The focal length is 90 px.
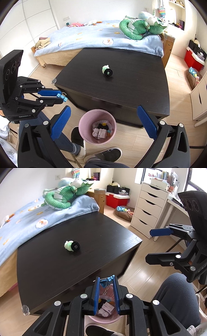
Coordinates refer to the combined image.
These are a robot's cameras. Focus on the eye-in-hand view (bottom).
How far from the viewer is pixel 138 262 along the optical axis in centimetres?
78.3

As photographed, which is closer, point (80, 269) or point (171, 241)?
point (80, 269)

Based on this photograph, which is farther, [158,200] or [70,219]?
[158,200]

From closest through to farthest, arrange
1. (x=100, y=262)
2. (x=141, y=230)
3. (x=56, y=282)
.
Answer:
(x=56, y=282) → (x=100, y=262) → (x=141, y=230)

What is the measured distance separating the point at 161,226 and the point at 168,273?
572 mm

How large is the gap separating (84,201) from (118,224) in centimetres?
31.3

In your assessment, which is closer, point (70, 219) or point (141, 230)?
point (70, 219)

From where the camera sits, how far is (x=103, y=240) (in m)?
0.372

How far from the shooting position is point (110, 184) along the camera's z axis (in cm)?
139.3

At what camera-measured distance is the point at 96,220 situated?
0.488m

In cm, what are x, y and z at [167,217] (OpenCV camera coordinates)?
(72.7, -41.8, 73.1)

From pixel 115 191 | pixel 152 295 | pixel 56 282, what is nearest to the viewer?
pixel 56 282

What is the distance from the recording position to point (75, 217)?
0.510m

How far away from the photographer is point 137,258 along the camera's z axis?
2.668 ft

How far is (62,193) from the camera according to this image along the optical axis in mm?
447

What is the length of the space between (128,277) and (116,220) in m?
0.939

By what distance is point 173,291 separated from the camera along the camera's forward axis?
0.159m

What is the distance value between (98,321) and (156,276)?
26.42 inches

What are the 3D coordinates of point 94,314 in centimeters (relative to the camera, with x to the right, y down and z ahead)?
(-0.9, 5.6, 6.3)

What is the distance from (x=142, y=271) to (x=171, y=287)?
57.8 cm

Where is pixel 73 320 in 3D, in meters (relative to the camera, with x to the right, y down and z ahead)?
(-0.022, 0.049, 0.045)

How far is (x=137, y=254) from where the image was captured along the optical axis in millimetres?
853

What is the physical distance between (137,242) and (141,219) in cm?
80.8
